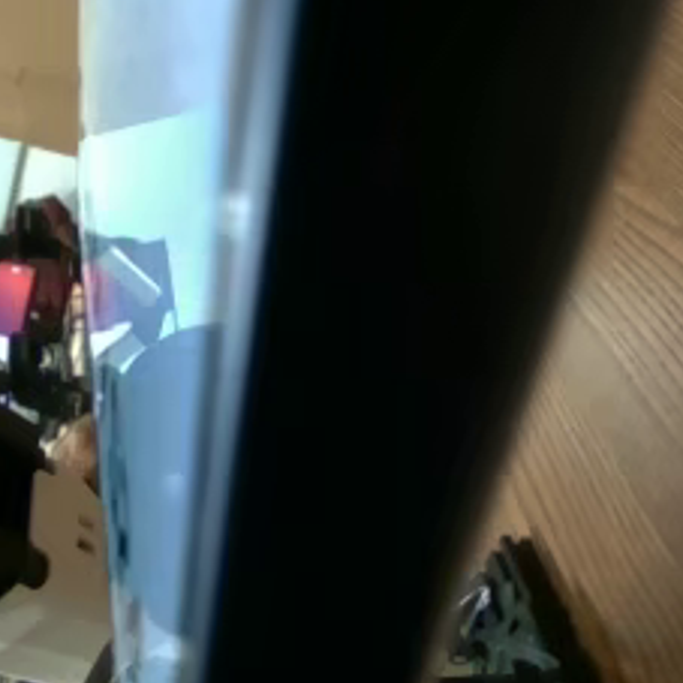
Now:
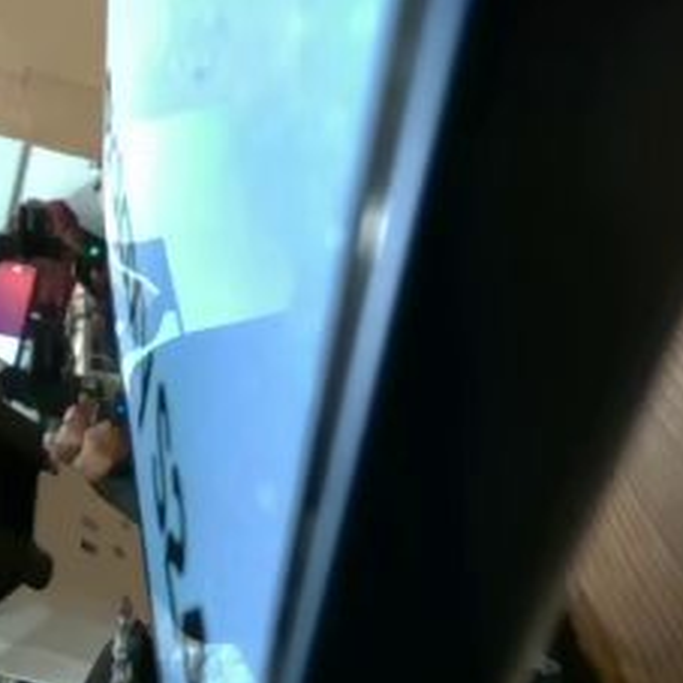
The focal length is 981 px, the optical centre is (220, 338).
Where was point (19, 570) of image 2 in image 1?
[15, 569]
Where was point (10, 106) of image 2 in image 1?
[5, 106]
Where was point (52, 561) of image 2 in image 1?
[48, 560]
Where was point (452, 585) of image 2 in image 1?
on the gripper
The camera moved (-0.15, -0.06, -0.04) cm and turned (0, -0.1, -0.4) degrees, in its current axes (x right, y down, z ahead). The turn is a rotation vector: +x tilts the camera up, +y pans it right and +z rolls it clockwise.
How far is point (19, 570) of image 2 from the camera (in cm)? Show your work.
Same point in image 1: (15, 569)
Lens distortion: small
Without the rotation = (15, 569) rotated by (0, 0.1, 0.4) degrees = (15, 567)
Parallax in x = 15 − 19 = -4 px, too small to triangulate
Estimated depth ≈ 30.5 cm
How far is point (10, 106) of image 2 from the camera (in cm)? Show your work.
Same point in image 1: (5, 106)
Lens distortion: small
Without the rotation = (5, 106) rotated by (0, 0.1, 0.4) degrees = (8, 105)
Parallax in x = 8 − 10 = -2 px, too small to triangulate
Estimated depth ≈ 85.8 cm
